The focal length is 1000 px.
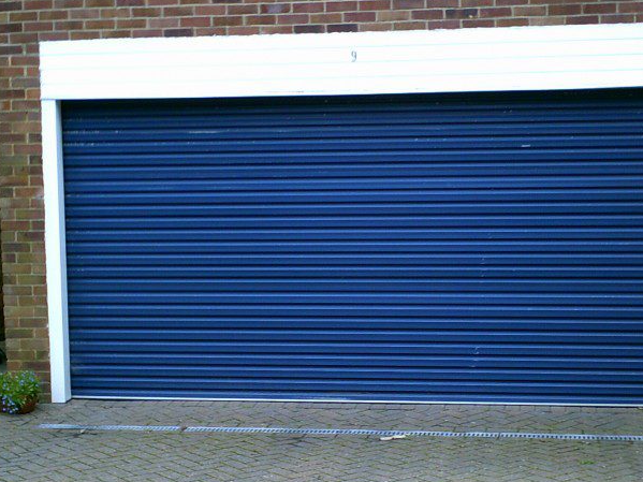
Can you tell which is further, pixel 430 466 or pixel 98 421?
pixel 98 421

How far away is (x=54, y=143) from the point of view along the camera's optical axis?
28.5ft

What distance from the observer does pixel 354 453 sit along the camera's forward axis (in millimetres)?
7187

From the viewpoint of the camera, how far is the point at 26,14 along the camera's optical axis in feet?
28.4

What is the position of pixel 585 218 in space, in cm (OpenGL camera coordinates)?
(217, 18, -815)

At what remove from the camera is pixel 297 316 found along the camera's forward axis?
8.60m

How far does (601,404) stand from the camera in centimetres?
824

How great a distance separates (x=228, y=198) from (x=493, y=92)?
7.95ft

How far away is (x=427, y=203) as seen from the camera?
836 centimetres

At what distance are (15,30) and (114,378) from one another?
314cm

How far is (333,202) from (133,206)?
176cm

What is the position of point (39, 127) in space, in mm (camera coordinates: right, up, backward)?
(-2432, 982, -8686)

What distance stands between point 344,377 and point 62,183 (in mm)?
2987

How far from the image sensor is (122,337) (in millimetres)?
8870

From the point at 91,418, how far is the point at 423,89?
384 cm

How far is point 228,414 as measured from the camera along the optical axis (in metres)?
8.34

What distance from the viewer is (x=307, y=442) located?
7492 millimetres

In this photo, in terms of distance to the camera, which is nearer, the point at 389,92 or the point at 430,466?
the point at 430,466

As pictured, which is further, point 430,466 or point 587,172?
point 587,172

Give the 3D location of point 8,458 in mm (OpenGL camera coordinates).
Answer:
(-2248, -1563, -7313)

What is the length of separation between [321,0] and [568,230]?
278 centimetres
